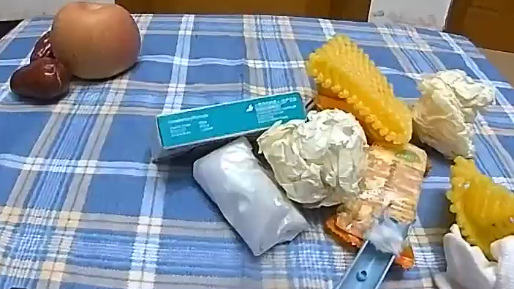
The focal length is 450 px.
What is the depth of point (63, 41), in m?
0.332
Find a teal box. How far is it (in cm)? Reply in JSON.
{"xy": [227, 123], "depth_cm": 25.1}
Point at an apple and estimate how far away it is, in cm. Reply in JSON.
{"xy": [96, 40], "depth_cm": 33.3}
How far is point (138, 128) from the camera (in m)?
0.311
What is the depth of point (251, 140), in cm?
26.4
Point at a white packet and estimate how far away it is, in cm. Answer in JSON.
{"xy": [248, 203], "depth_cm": 22.2}
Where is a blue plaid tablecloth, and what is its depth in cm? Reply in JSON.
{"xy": [110, 265], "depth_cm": 21.8}
